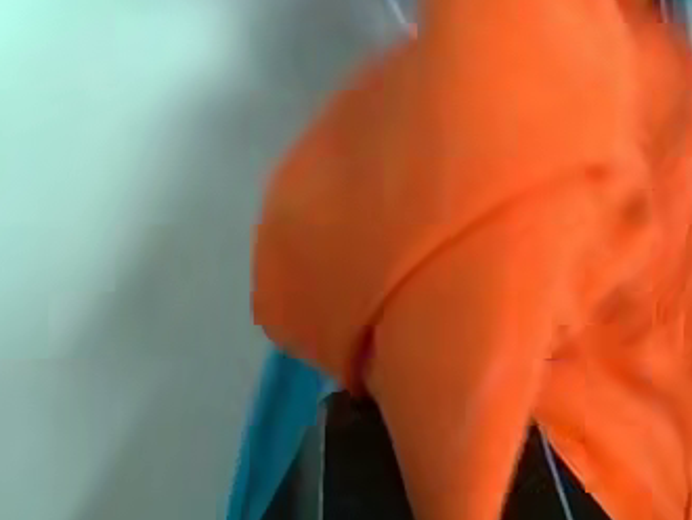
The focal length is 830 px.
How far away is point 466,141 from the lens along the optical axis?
8.0cm

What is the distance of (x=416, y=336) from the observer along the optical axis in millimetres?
70

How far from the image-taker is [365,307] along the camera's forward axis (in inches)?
2.94

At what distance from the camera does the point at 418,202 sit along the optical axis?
0.251ft

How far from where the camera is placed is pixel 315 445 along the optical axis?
6.8 cm

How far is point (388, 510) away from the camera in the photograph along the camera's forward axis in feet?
0.207

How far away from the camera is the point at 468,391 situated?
0.217 ft

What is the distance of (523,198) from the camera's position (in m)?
0.077
